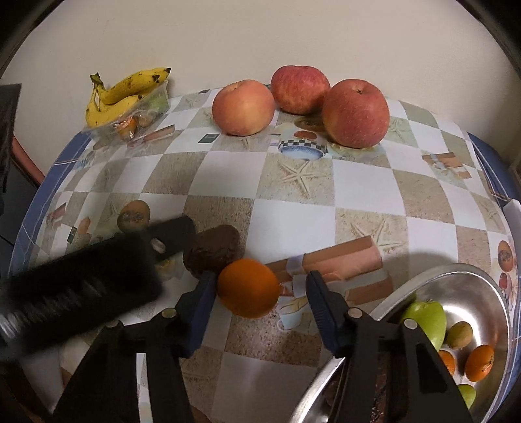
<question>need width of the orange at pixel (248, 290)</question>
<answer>1.5 inches</answer>
